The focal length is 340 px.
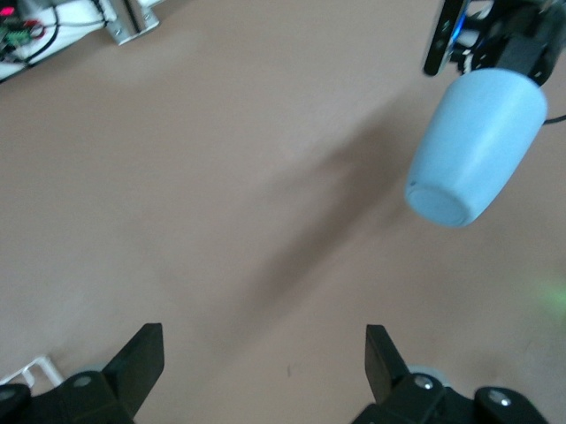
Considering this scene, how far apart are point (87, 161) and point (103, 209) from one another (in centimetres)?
8.7

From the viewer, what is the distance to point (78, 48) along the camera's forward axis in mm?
589

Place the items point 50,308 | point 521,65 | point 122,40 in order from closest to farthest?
point 521,65
point 50,308
point 122,40

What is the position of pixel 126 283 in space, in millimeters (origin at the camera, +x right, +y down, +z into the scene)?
(-268, 115, 573)

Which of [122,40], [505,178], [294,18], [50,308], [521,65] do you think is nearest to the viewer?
[505,178]

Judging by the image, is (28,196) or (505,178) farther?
(28,196)

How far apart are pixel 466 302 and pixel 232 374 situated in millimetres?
476

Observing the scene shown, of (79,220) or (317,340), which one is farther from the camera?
(317,340)

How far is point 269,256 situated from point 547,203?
61.8 cm

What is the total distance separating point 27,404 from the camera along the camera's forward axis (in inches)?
3.84

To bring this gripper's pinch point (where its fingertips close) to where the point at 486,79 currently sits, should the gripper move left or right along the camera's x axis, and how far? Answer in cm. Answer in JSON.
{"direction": "right", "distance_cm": 14.0}

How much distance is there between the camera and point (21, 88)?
0.567 metres

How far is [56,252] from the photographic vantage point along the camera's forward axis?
557 millimetres

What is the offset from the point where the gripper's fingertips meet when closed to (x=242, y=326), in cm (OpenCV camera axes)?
(-6.5, 13.3, 43.8)

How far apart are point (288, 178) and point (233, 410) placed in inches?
16.51

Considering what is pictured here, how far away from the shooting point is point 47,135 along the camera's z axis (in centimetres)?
56.9

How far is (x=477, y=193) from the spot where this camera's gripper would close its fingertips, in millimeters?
149

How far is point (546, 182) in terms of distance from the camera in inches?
29.16

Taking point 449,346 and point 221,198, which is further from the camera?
point 449,346

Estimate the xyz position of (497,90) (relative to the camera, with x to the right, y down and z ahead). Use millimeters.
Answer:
(133, -79, 213)

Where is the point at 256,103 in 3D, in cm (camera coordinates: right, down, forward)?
(-5.4, -20.9, 63.8)

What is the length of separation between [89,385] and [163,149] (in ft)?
1.802

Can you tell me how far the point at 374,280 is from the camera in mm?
652

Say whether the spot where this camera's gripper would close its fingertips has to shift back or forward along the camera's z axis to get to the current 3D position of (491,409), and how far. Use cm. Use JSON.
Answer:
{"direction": "back", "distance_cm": 7.2}

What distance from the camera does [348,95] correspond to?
0.673 metres

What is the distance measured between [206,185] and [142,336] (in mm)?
493

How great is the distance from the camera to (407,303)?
0.661 m
